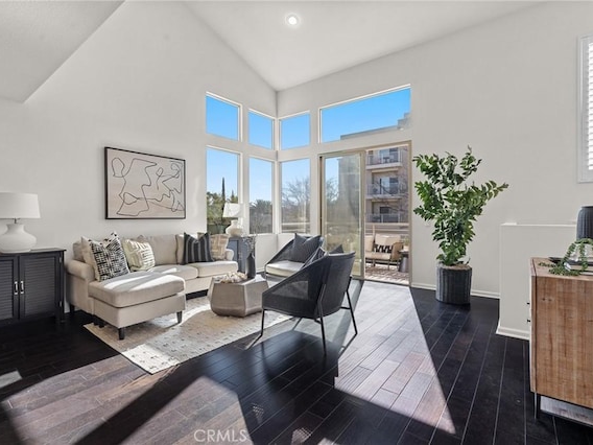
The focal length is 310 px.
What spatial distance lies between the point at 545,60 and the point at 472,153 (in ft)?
4.55

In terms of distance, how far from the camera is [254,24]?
209 inches

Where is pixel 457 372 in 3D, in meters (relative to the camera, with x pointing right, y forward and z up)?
(1.22, 2.40, -1.14)

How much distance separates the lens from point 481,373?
2386 mm

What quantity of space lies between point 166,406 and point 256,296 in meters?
1.79

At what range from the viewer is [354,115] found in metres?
6.01

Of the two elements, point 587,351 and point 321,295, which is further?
point 321,295

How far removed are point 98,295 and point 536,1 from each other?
6427mm

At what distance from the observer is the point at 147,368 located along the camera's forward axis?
94.1 inches

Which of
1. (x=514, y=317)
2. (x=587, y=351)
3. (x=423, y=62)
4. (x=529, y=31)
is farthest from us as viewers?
(x=423, y=62)

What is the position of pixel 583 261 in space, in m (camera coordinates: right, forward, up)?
(1.73, 1.93, -0.24)

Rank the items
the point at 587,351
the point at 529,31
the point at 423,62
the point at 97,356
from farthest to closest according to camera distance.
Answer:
the point at 423,62 → the point at 529,31 → the point at 97,356 → the point at 587,351

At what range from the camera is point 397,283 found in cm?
549

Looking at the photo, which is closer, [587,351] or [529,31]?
[587,351]

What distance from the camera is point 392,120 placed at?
5537 mm

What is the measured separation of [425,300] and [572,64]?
3548mm

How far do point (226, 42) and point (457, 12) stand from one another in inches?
154

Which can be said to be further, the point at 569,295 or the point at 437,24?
the point at 437,24

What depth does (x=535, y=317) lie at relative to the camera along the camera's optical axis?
6.23 feet

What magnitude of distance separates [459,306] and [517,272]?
3.98 feet

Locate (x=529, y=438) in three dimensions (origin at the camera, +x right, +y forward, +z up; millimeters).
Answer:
(1244, 1696, -1151)

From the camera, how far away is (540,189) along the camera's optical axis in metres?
4.24

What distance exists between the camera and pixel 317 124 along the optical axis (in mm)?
6444
